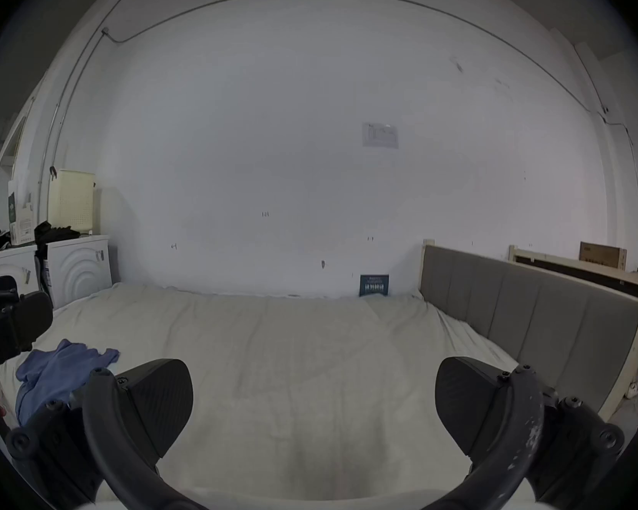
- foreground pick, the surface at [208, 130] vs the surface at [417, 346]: The surface at [417, 346]
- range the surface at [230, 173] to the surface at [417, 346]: 127.0 centimeters
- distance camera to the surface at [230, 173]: 116.7 centimeters
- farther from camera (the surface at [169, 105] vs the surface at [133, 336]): The surface at [169, 105]
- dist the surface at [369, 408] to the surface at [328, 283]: 88.2 centimeters
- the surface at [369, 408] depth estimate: 39.5 centimeters
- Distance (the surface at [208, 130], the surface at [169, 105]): 47.1 centimeters
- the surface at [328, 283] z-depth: 125.8 centimeters
